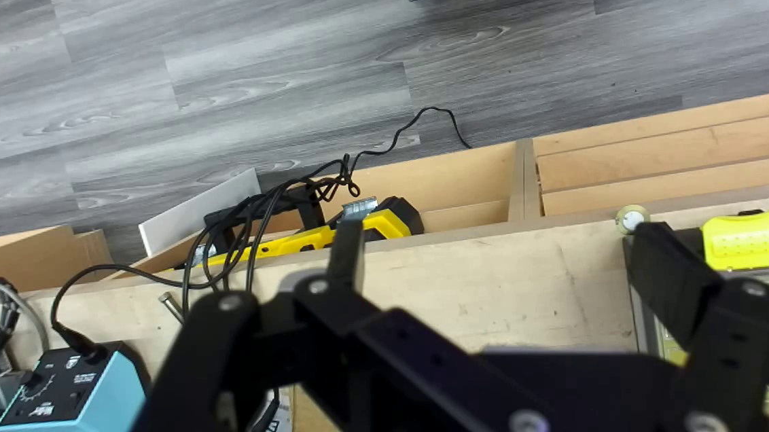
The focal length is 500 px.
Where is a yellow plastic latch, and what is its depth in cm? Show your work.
Position in the image: (751, 240)
Opposite edges: (748, 215), (753, 269)
Span in the image = √((753 - 748)² + (269 - 215)²) = 54 px
Real span ≈ 3.3 cm
Depth = focal length × real span / span in the image = 500 × 3.3 / 54 = 30.6 cm
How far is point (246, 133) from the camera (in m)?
1.489
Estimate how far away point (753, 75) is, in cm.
117.6
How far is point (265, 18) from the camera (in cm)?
139.7
